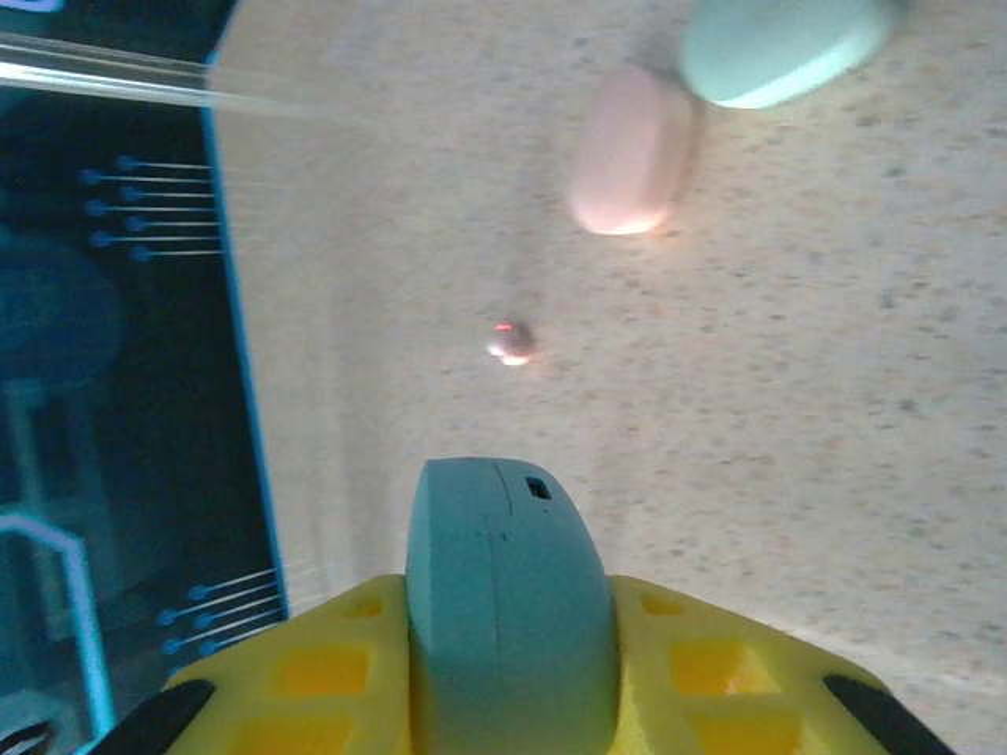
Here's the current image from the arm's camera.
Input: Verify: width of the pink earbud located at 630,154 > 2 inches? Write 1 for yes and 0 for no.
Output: 0
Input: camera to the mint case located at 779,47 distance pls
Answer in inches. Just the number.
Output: 6.6
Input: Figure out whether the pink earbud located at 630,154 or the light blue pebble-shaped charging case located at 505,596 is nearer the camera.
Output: light blue pebble-shaped charging case
